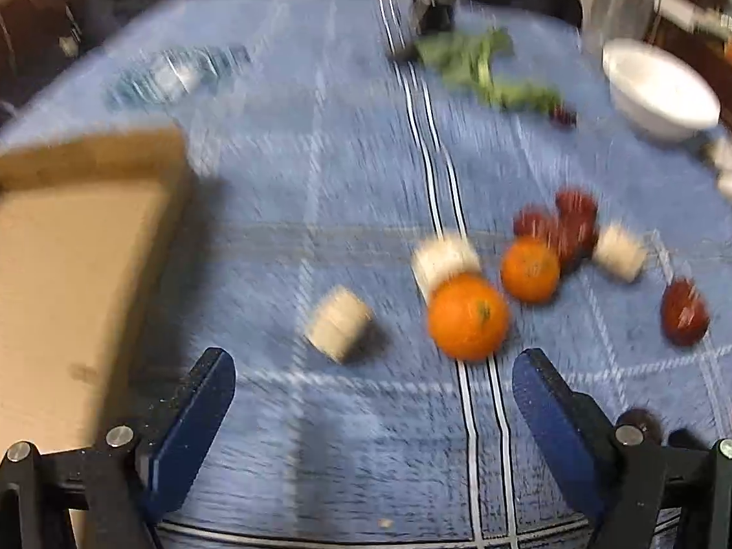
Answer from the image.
Input: Which has the shorter real-world length, the large round orange at (x=467, y=317) or the pale cylindrical chunk?
Output: pale cylindrical chunk
Input: what move in the camera's directions, left/right, up/down and forward/back, gets the large round orange at (x=467, y=317) to where the pale cylindrical chunk at (x=339, y=325) is? Report lengths in centimetres. Positive means left and up and forward.
Output: (+5, +0, +0)
